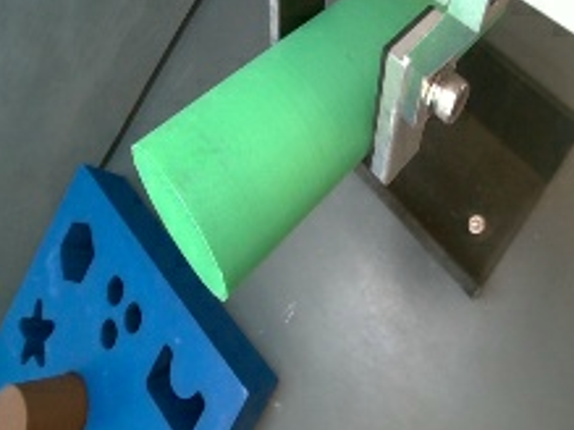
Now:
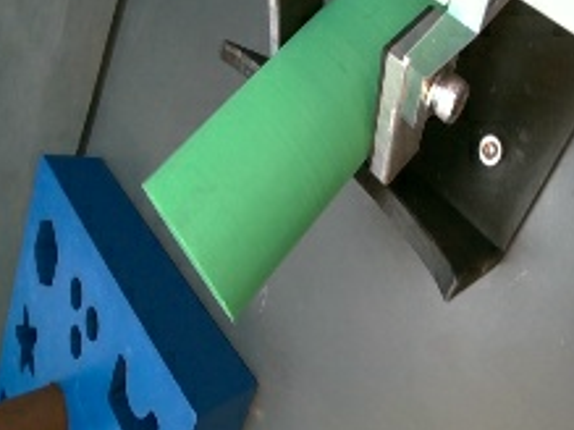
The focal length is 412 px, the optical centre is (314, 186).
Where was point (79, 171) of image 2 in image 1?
[113, 185]
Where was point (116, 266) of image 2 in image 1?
[163, 270]
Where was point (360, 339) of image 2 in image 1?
[372, 345]
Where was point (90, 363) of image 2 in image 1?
[126, 352]
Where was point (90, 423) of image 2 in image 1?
[119, 407]
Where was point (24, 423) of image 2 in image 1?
[56, 401]
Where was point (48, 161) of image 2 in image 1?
[89, 169]
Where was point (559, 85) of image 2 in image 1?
[517, 192]
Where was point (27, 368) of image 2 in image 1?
[32, 359]
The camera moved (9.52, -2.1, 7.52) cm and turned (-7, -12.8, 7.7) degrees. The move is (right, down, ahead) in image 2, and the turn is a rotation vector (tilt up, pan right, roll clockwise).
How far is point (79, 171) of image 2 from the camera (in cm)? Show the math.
Match in image 1: (113, 185)
Lens distortion: small
With the camera's turn undone = (113, 185) rotated by (7, 12.8, -7.7) degrees = (215, 156)
Disparity in x = 215 - 79 = 136 px
Pixels from centre = 215 - 314 = -99 px
Depth = (focal length × move right - pixels from centre × move ahead) / disparity = (412 × 9.52 - (-99) × 7.52) / 136 = (3922.24 - (-744.48)) / 136 = 4666.72 / 136 = 34.3 cm
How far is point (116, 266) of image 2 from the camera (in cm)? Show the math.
Match in image 1: (163, 270)
Lens distortion: small, but non-square pixels can throw off triangulation
Depth by eye ≈ 27.9 cm
